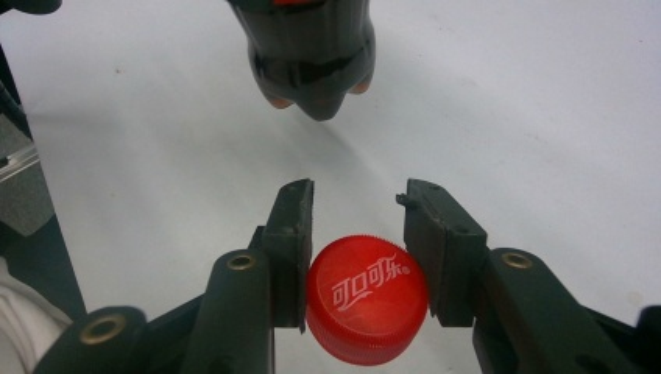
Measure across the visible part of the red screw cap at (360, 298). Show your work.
True span ≈ 2.8 cm
Opposite edges: (309, 273), (419, 328)
Span in pixels = √((419 - 309)² + (328 - 273)²) = 123 px
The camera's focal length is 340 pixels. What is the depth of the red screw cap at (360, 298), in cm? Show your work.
Depth = focal length × true span / span in pixels = 340 × 2.8 / 123 = 7.7 cm
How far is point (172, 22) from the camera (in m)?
0.326
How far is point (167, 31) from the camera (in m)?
0.319
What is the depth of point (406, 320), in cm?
7.5
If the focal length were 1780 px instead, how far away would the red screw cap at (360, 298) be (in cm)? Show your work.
Depth = focal length × true span / span in pixels = 1780 × 2.8 / 123 = 40.5 cm
